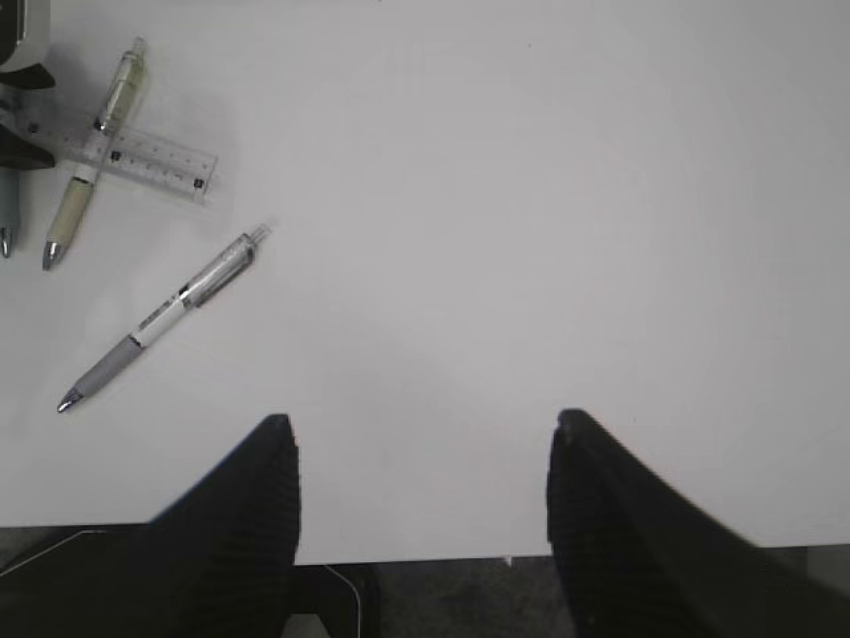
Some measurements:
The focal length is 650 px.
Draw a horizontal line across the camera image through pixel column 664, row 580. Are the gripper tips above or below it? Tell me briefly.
In the camera image, the gripper tips are above pixel column 664, row 580.
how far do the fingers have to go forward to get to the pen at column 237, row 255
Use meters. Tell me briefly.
That'd be 0.25m.
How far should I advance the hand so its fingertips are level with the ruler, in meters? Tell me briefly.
Estimated 0.30m.
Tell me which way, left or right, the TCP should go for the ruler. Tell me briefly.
Left, no doubt.
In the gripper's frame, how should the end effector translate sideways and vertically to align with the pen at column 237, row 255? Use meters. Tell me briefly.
You'd move 0.10m to the left and 0.06m down.
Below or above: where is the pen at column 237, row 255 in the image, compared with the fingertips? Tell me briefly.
The pen at column 237, row 255 appears above the fingertips in the image.
